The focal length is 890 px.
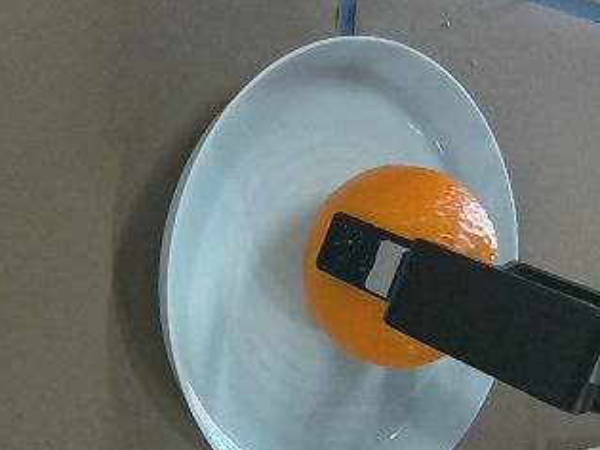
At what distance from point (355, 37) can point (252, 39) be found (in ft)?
0.134

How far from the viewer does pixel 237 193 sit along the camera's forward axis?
33.8 centimetres

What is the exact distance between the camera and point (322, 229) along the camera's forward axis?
0.339 meters

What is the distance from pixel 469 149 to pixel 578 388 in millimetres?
183

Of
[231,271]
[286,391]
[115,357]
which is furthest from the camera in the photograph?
[286,391]

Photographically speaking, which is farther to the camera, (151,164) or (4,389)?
(151,164)

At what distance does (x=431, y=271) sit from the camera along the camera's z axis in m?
0.272

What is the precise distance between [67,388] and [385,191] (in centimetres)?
13.8

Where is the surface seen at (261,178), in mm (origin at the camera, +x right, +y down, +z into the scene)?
(-15, -18, 345)

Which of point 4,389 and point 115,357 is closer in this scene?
point 4,389

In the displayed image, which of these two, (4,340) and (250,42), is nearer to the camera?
(4,340)

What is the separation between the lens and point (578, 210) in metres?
0.486

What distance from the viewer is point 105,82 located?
303 mm

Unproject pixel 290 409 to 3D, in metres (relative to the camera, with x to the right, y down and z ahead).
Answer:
(-0.004, 0.074, 0.362)

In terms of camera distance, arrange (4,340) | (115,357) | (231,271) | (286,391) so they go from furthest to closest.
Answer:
(286,391)
(231,271)
(115,357)
(4,340)

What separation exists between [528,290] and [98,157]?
14.7cm

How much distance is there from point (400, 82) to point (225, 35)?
0.085 meters

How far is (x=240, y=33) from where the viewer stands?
0.338m

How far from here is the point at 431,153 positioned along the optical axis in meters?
0.404

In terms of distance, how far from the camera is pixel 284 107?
346 mm

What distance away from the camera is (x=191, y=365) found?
328 mm

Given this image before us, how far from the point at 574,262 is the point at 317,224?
0.640 feet

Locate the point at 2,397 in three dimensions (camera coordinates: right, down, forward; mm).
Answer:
(-98, 57, 286)
